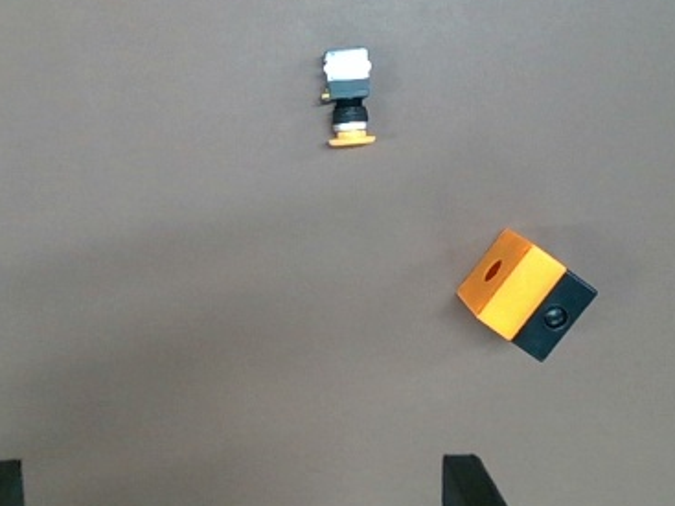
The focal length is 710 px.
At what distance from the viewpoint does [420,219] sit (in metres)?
0.619

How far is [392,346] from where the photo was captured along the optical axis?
25.33 inches

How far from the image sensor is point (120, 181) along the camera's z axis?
1.953 feet

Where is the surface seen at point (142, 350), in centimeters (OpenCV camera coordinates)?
(-17.5, 8.7, 63.0)

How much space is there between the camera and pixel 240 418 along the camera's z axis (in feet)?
2.133

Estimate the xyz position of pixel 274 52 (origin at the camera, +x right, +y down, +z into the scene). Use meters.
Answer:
(-0.052, -0.166, 0.580)

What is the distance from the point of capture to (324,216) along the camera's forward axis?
613 millimetres

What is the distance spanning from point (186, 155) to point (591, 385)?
1.355 feet

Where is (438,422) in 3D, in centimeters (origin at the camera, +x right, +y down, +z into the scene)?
(9.0, 15.2, 66.3)

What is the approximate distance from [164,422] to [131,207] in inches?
7.86

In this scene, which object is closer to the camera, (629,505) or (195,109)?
(195,109)

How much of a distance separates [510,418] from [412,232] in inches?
7.67

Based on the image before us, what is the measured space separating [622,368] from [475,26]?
1.083 ft

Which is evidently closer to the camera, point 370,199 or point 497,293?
point 497,293

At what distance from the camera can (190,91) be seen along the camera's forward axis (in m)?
0.582

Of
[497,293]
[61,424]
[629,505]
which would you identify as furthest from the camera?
[629,505]

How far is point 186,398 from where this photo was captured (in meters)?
0.642

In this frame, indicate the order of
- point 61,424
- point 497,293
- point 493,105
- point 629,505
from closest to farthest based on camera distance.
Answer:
point 497,293 → point 493,105 → point 61,424 → point 629,505

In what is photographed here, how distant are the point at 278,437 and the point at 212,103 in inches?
11.99

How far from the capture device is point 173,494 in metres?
0.663

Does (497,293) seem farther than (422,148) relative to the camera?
No

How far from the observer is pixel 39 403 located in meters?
0.635
